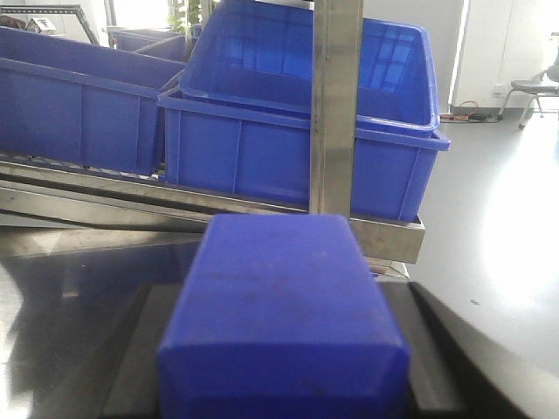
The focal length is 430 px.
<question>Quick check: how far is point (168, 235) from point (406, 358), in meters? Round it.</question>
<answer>Looks like 0.65 m.</answer>
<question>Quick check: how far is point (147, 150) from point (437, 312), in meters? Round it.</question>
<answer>Looks like 0.76 m.</answer>
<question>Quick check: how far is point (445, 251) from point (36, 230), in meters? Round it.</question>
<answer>Looks like 1.95 m.</answer>
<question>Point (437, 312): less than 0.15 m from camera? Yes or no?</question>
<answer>yes</answer>
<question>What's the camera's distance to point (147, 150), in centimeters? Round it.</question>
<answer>The camera is 79 cm from point (147, 150).</answer>
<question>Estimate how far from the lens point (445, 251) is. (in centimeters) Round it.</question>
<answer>Roughly 220 cm from the viewpoint.</answer>
